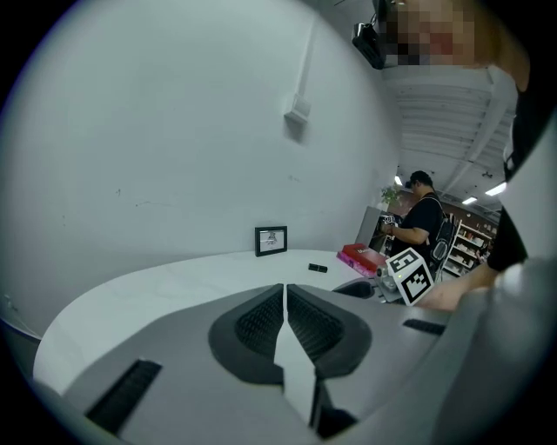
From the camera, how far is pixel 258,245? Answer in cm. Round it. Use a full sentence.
Looking through the camera, pixel 258,245 is about 50 cm away.
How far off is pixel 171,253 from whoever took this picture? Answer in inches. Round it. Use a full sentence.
Relative to the camera, pixel 171,253 sits at a depth of 14 in.
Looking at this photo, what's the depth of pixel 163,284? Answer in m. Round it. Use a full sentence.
The camera sees pixel 163,284 at a depth of 0.26 m.
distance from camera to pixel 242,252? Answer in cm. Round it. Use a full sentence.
The distance from the camera to pixel 242,252 is 50 cm.
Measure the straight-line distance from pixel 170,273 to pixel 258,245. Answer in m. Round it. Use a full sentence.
distance from pixel 170,273 to pixel 258,245 is roughly 0.31 m
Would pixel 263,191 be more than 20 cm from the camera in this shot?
yes
